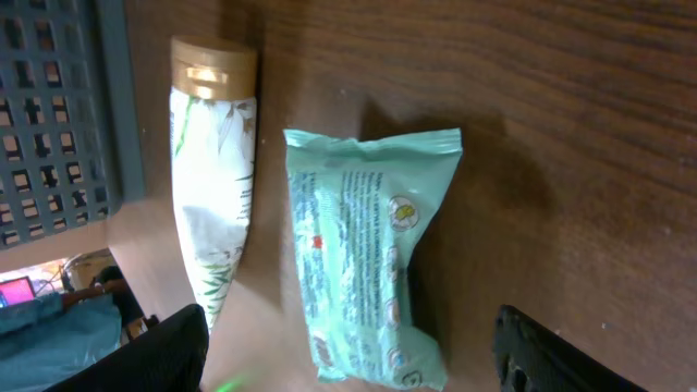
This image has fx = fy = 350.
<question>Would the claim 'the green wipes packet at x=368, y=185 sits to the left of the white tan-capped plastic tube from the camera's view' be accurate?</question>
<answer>no</answer>
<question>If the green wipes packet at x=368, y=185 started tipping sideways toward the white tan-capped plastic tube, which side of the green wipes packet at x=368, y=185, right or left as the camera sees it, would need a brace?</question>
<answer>left</answer>
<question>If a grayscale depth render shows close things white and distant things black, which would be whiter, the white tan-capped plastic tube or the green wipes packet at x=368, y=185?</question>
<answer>the green wipes packet</answer>
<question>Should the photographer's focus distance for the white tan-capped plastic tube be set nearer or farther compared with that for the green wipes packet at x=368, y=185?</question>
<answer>farther</answer>
